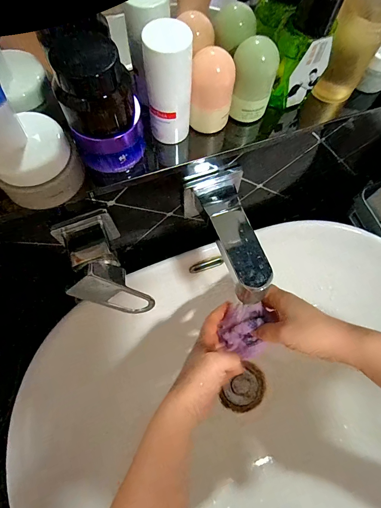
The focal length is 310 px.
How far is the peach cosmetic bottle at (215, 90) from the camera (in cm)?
26.1
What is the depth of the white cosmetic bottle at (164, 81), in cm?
24.3
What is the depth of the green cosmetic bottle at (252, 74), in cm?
26.5
